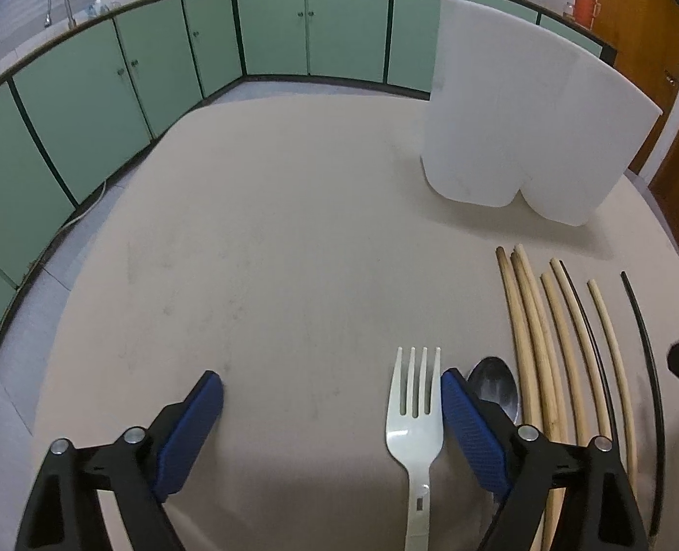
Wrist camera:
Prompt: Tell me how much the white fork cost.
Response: Can't tell from the photo.

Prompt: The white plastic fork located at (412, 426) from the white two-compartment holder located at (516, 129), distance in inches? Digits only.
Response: 6.1

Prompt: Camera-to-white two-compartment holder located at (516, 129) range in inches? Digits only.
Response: 5.0

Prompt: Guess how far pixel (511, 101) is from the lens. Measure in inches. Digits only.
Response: 4.4

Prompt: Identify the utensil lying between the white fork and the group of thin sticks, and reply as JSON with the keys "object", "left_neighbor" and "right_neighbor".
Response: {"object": "spoon", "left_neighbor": "white fork", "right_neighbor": "thin sticks"}

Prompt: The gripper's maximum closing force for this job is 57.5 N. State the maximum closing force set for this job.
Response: 57.5 N

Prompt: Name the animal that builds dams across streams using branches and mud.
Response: The beaver builds dams from branches and mud.

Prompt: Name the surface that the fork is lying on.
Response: A beige tabletop

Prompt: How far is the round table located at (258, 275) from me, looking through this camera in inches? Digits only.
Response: 5.6

